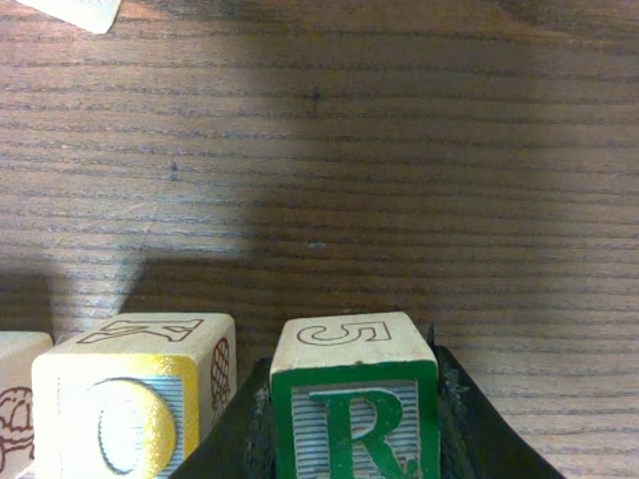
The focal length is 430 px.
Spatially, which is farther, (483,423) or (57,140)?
(57,140)

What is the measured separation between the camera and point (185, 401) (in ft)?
0.260

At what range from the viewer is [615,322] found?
0.104 meters

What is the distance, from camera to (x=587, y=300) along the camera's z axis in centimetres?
10.4

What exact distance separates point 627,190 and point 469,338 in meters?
0.054

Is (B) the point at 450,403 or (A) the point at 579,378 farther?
(A) the point at 579,378

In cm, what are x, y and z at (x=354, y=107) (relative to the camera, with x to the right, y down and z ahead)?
(0.9, -3.2, 10.3)

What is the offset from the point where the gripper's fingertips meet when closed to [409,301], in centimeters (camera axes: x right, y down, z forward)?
(1.7, -1.9, 1.1)

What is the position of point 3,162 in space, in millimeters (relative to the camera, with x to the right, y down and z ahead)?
(-76, -18, 107)

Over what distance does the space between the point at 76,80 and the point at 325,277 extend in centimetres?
7.6

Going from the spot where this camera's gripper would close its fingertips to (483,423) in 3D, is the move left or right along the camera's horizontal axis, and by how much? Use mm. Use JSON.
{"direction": "right", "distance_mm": 19}

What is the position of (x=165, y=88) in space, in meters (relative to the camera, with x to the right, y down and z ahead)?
(-0.036, -0.036, 0.104)

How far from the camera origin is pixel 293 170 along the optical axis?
4.12 inches

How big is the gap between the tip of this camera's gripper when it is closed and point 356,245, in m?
0.035

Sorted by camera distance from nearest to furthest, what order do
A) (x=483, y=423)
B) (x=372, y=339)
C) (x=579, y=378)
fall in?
(x=483, y=423)
(x=372, y=339)
(x=579, y=378)

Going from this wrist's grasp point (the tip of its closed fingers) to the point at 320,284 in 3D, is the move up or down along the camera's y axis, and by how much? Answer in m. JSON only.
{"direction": "up", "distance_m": 0.024}

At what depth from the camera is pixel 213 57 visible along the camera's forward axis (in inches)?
4.07

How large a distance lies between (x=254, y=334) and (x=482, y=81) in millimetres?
83

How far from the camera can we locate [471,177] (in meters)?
0.103

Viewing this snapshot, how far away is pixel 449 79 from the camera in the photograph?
102 millimetres

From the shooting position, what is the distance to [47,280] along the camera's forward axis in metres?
0.109

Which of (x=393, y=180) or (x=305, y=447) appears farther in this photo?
(x=393, y=180)

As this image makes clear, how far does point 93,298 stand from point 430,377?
3.25 inches

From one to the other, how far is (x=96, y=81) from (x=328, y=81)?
0.055 metres

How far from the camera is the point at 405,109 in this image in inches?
4.05

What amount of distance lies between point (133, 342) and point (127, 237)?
0.032 metres

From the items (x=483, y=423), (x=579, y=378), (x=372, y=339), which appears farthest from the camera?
(x=579, y=378)
